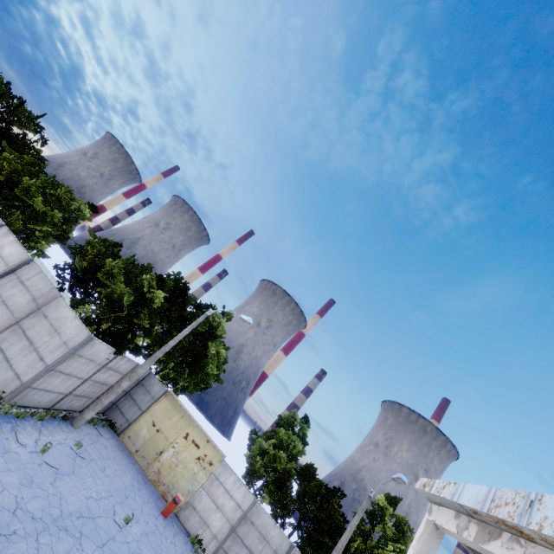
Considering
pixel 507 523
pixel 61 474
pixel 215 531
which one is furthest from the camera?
pixel 215 531

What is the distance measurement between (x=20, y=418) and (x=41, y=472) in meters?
2.55

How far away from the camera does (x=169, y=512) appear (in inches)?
587

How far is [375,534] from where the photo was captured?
66.0 metres

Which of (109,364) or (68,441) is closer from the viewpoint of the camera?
(68,441)

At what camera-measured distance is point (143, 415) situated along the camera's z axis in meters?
18.2

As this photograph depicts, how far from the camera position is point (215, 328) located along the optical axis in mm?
26406

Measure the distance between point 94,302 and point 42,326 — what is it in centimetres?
493

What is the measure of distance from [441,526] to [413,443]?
9181 centimetres

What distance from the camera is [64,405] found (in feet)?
46.1

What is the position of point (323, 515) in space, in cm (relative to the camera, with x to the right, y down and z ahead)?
(310, 1598, 1856)

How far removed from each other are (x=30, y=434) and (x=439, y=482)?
14.2 meters

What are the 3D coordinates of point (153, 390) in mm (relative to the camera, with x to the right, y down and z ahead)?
(-8475, 7821, 19031)

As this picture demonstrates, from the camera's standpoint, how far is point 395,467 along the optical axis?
76.5 meters

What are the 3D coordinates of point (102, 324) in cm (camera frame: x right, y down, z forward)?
(-1008, 273, 1602)

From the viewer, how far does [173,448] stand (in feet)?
57.8

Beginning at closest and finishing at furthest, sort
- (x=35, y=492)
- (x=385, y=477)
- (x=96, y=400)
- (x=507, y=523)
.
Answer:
(x=507, y=523)
(x=35, y=492)
(x=96, y=400)
(x=385, y=477)

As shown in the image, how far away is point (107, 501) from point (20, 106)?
31.2 meters

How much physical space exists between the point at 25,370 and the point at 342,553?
21.3 m

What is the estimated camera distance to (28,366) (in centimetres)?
1131

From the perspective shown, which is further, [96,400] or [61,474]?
[96,400]

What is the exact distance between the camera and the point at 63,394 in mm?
13312

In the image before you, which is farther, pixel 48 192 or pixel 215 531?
pixel 48 192
